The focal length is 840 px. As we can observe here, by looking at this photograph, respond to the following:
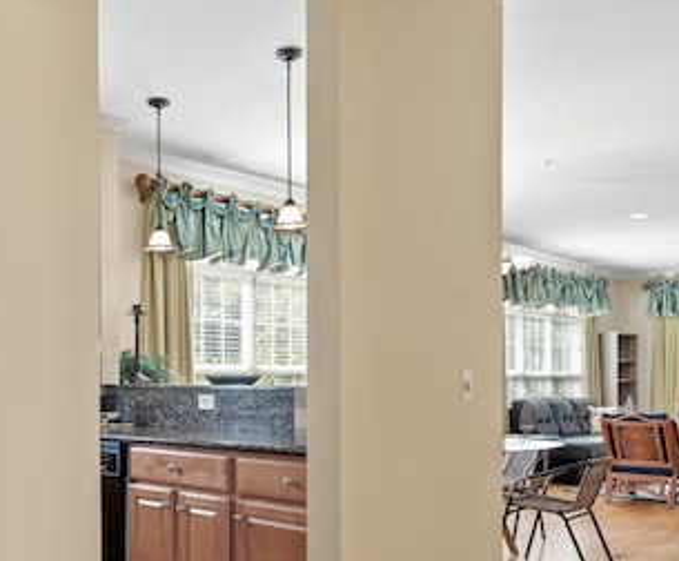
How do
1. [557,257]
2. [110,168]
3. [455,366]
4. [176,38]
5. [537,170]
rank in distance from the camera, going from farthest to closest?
[557,257] → [537,170] → [110,168] → [176,38] → [455,366]

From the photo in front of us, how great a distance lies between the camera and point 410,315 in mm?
2943

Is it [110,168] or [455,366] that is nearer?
[455,366]

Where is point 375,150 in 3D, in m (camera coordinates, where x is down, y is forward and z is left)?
(-0.42, 2.83, -0.10)

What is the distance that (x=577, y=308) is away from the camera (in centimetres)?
1155

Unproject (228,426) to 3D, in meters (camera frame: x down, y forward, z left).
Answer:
(0.72, 4.01, 0.55)

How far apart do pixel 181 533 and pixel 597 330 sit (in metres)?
10.2

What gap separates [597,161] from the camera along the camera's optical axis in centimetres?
670

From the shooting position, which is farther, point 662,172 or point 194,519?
point 662,172

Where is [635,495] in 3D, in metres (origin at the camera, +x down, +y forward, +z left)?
(2.09, 8.28, -2.82)

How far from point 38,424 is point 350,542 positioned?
3.91 feet

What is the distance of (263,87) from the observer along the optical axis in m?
4.78

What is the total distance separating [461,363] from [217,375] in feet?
10.7

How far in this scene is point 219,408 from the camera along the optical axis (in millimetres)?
4095

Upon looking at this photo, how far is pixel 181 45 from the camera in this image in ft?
13.7

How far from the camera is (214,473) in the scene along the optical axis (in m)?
3.27

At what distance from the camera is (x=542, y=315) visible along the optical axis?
37.3ft

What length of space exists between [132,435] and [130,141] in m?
2.40

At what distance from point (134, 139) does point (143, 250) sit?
2.45ft

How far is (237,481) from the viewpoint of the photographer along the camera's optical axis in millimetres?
3193

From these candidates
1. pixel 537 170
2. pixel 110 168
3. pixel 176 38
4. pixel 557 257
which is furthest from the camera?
pixel 557 257

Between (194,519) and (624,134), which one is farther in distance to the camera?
(624,134)

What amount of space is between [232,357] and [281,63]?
2693 mm
